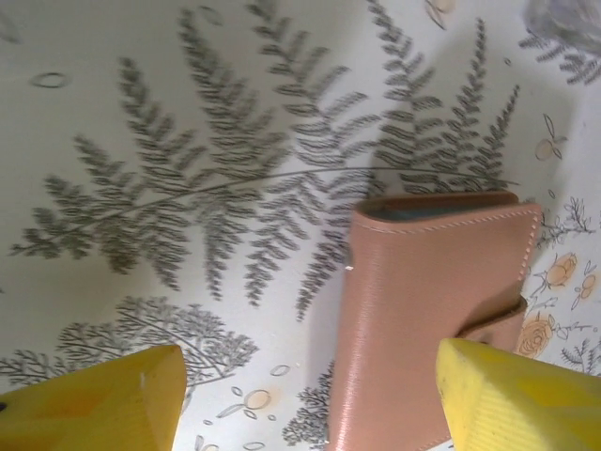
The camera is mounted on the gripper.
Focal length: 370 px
> Please compute the straight-line distance between the spot at (367, 131) and the holder @ (427, 310).
6.0 cm
> what depth is the holder @ (427, 310) at
11.7 cm
> Range to the spot at (367, 131)?
11.2 cm
